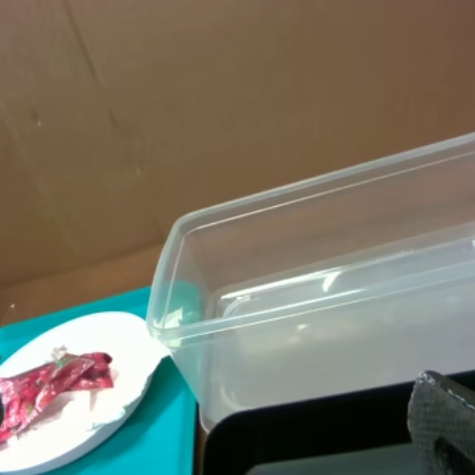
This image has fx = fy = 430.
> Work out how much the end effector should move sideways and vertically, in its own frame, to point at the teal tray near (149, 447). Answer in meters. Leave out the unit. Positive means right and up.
[-0.041, -0.207]
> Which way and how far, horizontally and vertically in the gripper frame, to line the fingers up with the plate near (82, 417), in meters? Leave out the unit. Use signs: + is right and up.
[-0.103, -0.217]
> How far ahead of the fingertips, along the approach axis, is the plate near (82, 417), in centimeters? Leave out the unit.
19.0
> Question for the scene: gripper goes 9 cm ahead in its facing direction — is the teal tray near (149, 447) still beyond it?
yes
